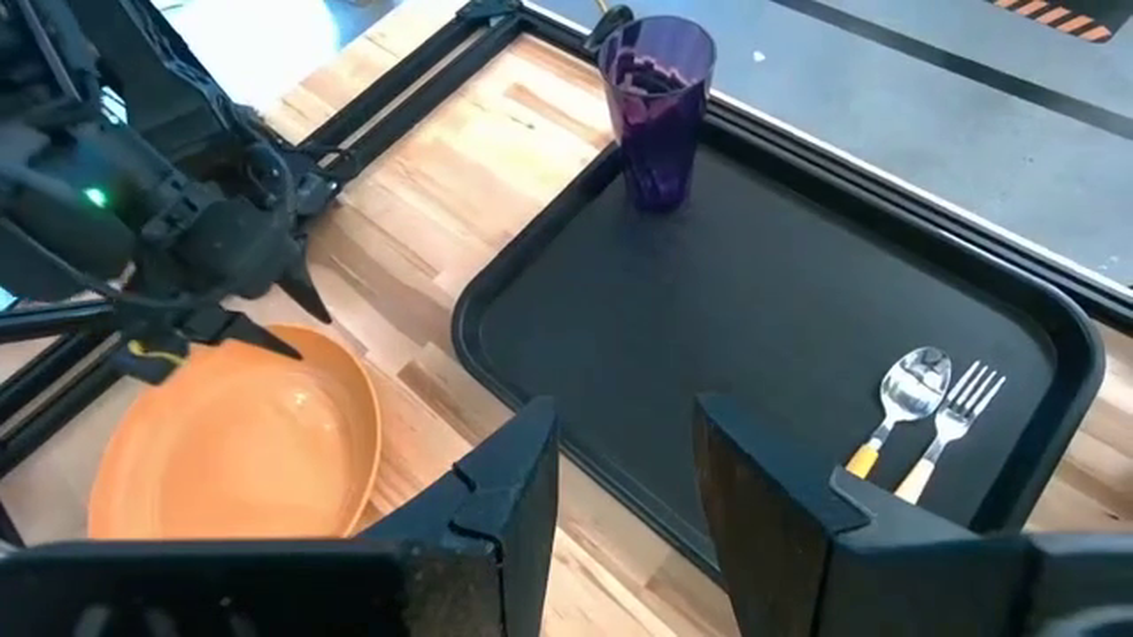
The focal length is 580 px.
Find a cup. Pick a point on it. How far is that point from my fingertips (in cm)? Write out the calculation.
Where the fingertips would meet: at (630, 419), depth ≈ 10.9 cm
Cup: at (659, 107), depth ≈ 44.2 cm
Ahead = object depth − fingertip depth = 44.2 − 10.9 = 33.3 cm
Right of the fingertips ≈ 5.5 cm
Down from the fingertips ≈ -18.4 cm
Distance = √(ahead² + right² + down²) = √(33.3² + 5.5² + (-18.4)²) = 38.4 cm
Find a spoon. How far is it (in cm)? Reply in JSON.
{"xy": [894, 411], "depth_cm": 45.2}
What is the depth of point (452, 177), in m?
0.626
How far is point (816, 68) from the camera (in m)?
1.740
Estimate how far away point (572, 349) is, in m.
0.516
